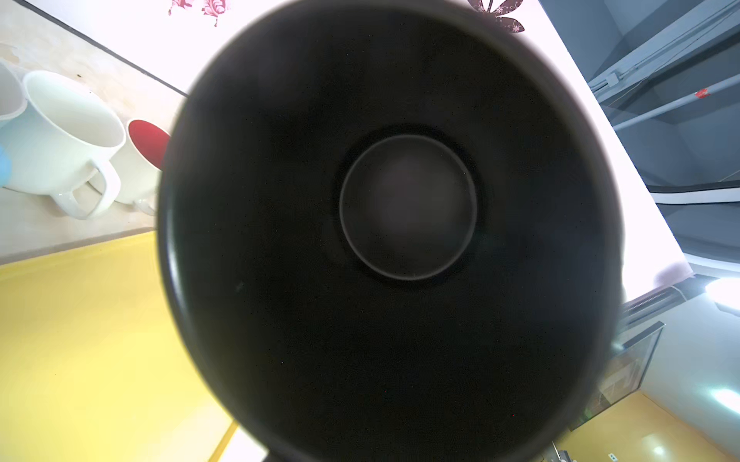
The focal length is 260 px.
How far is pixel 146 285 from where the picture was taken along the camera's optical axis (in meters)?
0.330

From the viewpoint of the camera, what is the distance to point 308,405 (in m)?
0.065

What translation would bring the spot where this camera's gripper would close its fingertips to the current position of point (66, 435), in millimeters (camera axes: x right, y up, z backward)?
(-253, -116, -118)

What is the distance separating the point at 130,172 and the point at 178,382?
0.820 ft

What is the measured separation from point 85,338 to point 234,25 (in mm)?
672

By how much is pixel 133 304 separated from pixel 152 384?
8.9cm

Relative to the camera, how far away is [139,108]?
0.469m

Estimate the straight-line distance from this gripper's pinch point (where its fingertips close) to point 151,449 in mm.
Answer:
321

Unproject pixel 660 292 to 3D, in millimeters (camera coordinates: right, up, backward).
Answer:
(756, -176, -678)

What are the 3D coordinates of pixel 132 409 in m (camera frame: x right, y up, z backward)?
(-0.242, -0.178, -0.260)

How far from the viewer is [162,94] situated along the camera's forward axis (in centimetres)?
55.3

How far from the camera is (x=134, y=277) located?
321 millimetres

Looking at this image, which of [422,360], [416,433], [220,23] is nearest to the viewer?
[416,433]

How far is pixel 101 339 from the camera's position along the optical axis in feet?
0.861

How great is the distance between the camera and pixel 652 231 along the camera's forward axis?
68.8 cm

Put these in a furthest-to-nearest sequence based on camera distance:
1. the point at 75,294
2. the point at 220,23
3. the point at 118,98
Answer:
the point at 220,23 → the point at 118,98 → the point at 75,294

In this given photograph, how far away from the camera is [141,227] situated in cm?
36.2

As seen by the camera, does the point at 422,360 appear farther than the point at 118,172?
No

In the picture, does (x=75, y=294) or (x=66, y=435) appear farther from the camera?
(x=75, y=294)

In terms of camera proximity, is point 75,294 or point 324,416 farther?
point 75,294

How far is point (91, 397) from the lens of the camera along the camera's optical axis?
0.777ft

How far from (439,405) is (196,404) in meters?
0.379

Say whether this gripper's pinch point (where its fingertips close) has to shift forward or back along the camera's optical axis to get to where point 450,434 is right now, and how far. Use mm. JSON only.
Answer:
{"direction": "back", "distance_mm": 34}

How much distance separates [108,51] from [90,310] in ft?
1.616

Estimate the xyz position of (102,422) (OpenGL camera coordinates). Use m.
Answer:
(-0.247, -0.172, -0.236)

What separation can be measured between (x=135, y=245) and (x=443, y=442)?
0.433 meters

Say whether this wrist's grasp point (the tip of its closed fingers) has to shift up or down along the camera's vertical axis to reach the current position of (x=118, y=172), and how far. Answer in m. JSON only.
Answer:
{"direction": "up", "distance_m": 0.107}
